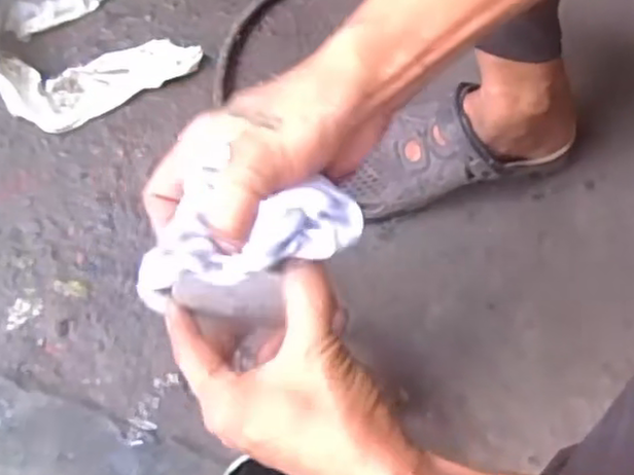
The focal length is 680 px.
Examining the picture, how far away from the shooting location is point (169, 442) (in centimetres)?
59.0

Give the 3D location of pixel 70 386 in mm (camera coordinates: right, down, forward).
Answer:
(-212, 127, 613)

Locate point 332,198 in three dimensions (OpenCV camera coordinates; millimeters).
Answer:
(9, -20, 351)

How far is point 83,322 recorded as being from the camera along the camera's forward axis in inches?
24.69

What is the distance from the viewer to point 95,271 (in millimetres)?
652

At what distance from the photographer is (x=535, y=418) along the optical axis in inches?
23.70

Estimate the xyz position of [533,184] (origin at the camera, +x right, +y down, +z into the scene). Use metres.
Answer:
(0.219, -0.054, 0.677)

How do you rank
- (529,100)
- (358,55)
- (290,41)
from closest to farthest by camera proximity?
(358,55) → (529,100) → (290,41)

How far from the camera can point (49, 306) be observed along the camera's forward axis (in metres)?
0.639

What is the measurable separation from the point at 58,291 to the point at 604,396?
50.1 cm

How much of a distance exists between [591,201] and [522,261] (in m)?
0.106

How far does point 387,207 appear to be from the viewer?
2.124 feet

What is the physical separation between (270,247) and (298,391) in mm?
73

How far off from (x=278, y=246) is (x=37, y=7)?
56.7 centimetres

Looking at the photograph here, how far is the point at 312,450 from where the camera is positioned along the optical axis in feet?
1.106

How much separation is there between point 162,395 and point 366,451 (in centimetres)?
32.4

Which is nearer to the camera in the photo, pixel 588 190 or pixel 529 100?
pixel 529 100

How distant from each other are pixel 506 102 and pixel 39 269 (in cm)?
45.5

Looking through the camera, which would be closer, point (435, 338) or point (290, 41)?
point (435, 338)

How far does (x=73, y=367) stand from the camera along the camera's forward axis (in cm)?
61.8

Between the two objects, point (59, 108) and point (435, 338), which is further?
point (59, 108)

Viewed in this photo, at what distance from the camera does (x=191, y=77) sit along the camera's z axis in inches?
28.49

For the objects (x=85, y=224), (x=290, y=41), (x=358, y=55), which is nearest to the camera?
(x=358, y=55)
